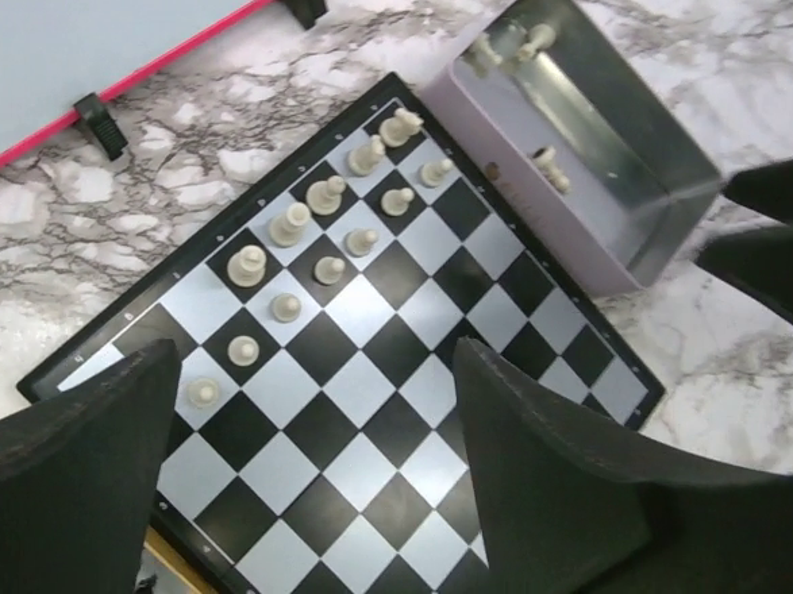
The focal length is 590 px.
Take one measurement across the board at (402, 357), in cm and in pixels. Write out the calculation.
True size ≈ 27.7 cm
Endpoints: (181, 546), (538, 243)
Size in pixels = sqrt((538 - 181)^2 + (546 - 243)^2) = 468 px
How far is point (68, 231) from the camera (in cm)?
31.6
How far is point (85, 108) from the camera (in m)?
0.291
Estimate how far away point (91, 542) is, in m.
0.096
